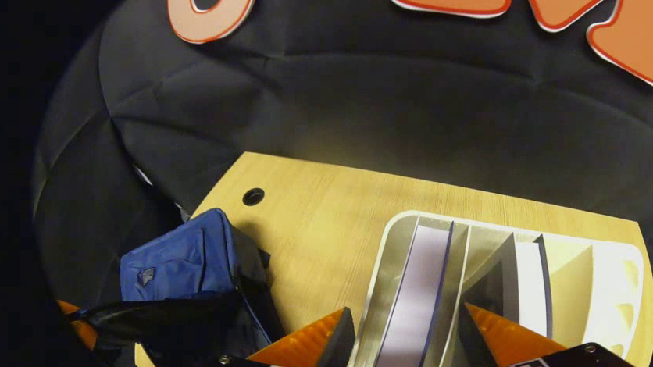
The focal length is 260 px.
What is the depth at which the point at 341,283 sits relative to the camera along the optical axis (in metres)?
0.368

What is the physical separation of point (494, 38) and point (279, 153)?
0.500m

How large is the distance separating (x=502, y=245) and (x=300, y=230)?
13.78 inches

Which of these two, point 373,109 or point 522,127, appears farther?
point 373,109

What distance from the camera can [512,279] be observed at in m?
0.134

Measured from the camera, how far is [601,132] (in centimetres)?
17.5

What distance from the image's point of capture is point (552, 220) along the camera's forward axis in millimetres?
344

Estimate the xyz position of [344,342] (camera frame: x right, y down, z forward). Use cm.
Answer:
(0.3, 9.6, 11.0)

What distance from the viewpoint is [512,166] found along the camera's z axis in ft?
1.096

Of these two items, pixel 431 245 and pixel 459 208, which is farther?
pixel 459 208

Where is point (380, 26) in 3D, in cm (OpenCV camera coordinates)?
(4.5, -20.7, 23.3)

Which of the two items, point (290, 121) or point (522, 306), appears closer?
point (522, 306)

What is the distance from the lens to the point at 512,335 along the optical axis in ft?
0.240

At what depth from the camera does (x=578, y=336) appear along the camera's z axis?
0.111 m

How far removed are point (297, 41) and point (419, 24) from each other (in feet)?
0.534

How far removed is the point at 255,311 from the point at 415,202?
351 millimetres

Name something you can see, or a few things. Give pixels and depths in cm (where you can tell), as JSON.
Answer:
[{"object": "bookshelf", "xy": [598, 256], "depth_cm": 14.0}, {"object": "schoolbag", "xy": [180, 265]}]

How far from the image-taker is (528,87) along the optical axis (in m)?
0.204
